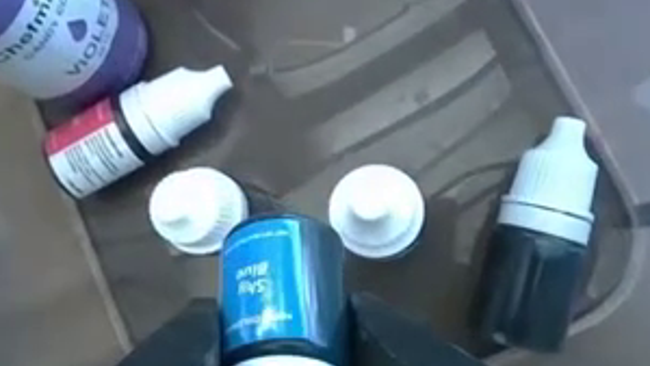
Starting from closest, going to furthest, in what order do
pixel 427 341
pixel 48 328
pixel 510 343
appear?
pixel 427 341
pixel 510 343
pixel 48 328

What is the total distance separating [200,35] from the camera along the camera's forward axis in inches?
7.22

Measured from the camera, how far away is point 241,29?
18.2cm

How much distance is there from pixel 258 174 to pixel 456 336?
0.199 ft

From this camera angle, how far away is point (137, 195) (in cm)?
18.1

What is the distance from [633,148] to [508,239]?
3.6 cm

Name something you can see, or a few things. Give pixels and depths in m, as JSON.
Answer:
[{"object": "blue food coloring bottle", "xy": [276, 271], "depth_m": 0.098}]

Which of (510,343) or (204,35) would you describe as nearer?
(510,343)

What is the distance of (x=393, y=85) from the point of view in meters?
0.177

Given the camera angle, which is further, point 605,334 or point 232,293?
point 605,334

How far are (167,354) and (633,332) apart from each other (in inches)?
4.75

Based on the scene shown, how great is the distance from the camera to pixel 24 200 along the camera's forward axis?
0.185m

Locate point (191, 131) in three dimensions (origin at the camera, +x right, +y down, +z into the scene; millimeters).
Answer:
(-34, -13, 175)

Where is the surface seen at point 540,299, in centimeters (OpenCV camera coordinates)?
(4.4, 2.5, 15.8)

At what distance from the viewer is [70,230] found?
0.598 ft

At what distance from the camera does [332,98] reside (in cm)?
17.8

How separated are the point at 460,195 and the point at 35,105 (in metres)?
0.115

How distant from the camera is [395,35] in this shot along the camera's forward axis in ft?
0.585
